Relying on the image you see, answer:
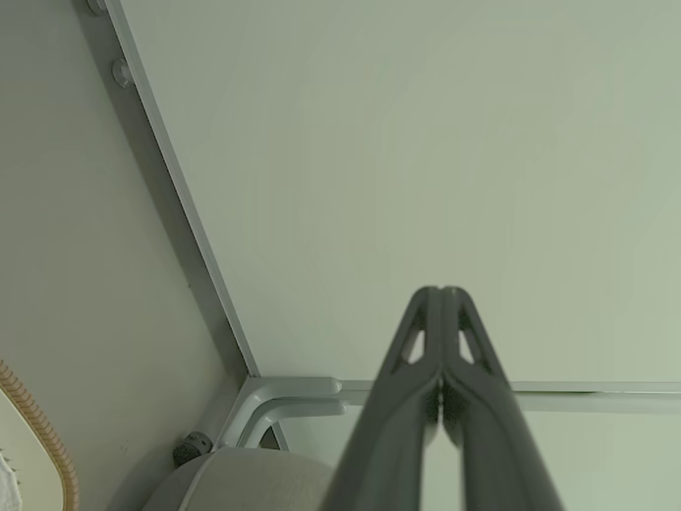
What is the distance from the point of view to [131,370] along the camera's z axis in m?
0.78

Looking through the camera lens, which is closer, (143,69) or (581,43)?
(581,43)

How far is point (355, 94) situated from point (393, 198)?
15.4 centimetres

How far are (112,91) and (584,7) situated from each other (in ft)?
2.23

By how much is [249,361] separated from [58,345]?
34.5 cm

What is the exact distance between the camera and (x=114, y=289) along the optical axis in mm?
776

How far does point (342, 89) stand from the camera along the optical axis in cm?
68.1

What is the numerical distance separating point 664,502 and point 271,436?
2.791 feet

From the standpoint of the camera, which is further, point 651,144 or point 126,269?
point 126,269

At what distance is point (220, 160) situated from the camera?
764 mm

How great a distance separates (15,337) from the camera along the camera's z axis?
0.61 m

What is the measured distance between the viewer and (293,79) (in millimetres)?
689

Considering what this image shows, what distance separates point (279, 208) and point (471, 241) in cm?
30.2

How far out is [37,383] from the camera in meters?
0.62

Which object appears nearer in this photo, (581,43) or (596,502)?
(581,43)

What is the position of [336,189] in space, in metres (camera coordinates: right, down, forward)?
(-0.002, -0.100, 0.745)

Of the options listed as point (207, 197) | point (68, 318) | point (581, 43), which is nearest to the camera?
point (581, 43)

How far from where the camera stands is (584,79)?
0.59 metres

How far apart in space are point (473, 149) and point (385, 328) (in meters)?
0.34

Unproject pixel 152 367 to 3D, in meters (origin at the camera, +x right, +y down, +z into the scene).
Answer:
(-0.306, 0.186, 0.834)

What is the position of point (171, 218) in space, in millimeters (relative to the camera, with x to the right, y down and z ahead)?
(-283, -61, 887)

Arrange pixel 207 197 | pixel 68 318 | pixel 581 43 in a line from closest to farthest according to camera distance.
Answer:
pixel 581 43, pixel 68 318, pixel 207 197

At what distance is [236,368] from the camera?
1034mm
